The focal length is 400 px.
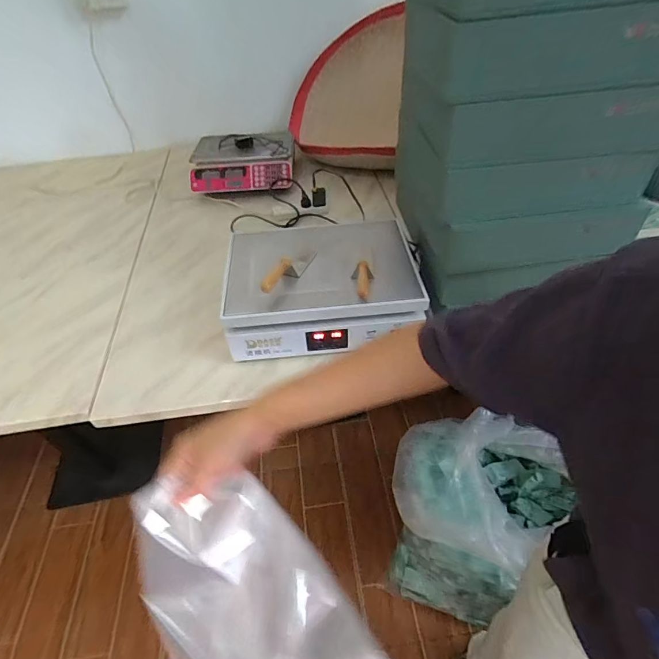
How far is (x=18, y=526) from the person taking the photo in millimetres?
1345

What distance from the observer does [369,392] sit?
41.2 centimetres

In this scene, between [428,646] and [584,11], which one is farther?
[428,646]

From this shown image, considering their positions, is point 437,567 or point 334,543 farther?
point 334,543

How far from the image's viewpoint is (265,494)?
0.368 m

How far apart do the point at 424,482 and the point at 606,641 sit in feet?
2.253

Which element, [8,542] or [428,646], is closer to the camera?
[428,646]

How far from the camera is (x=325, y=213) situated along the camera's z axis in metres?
1.335

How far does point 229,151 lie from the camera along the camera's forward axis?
146.5 centimetres

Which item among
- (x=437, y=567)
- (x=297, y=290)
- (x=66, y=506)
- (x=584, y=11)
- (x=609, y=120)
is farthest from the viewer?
(x=66, y=506)

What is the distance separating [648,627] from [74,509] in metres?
1.675

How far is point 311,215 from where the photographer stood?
1.339 m

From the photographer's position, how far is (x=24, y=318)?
3.574ft

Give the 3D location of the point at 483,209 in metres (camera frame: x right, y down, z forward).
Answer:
(0.274, -0.211, 0.732)

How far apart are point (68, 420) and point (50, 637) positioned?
33.88 inches

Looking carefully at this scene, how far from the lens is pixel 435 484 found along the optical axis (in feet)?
3.444

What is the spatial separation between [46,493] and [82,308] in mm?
804

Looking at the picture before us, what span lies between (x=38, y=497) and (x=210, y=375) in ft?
3.573

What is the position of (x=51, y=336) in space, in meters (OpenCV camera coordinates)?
(-0.728, 0.022, 1.045)

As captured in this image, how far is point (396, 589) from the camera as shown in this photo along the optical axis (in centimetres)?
115.1

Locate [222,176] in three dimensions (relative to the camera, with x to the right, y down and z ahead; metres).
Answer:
(-0.371, -0.520, 1.433)

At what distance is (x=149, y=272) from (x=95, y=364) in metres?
0.299

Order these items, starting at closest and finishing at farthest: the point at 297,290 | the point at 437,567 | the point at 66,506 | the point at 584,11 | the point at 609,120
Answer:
the point at 584,11 → the point at 609,120 → the point at 297,290 → the point at 437,567 → the point at 66,506
